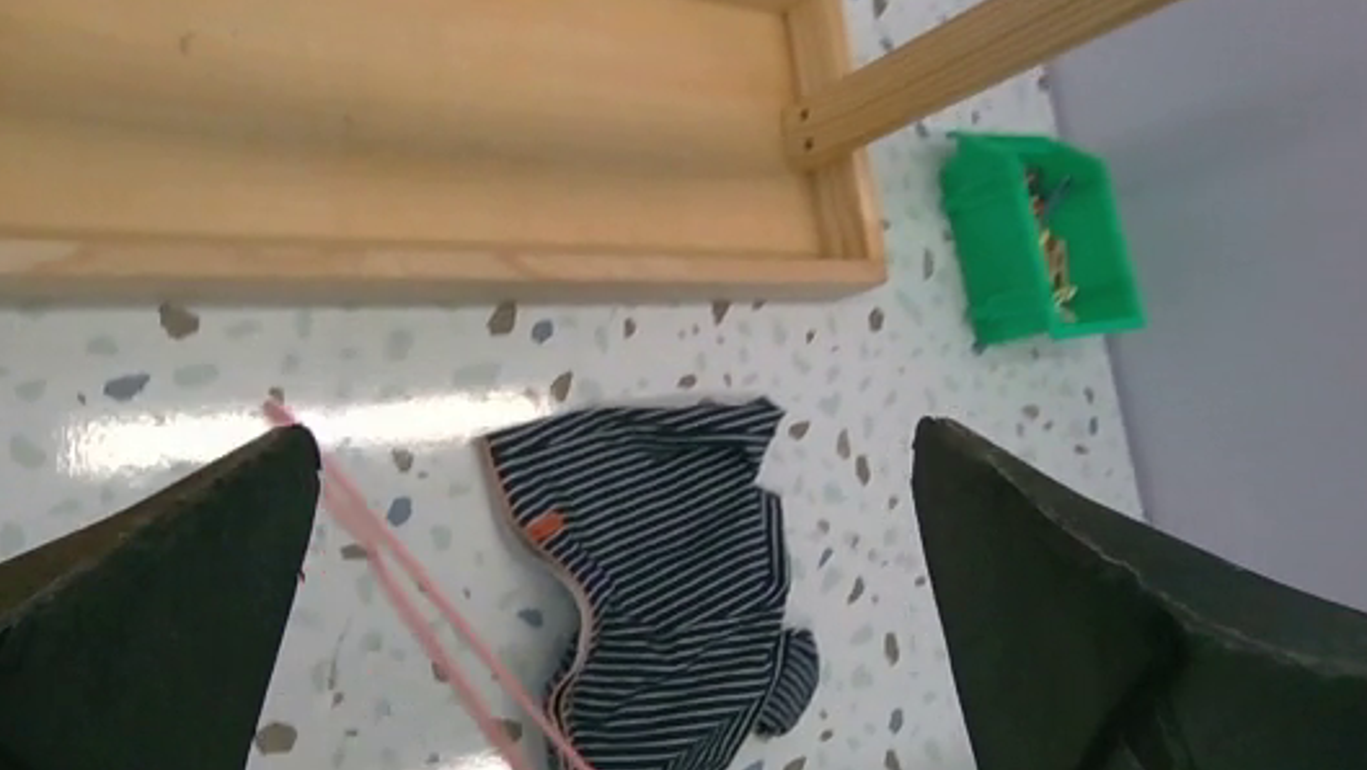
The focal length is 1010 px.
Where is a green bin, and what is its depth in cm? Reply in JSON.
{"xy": [1009, 306], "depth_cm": 76.7}
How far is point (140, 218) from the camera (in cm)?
48.6
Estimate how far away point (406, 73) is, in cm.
58.1
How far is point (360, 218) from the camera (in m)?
0.546
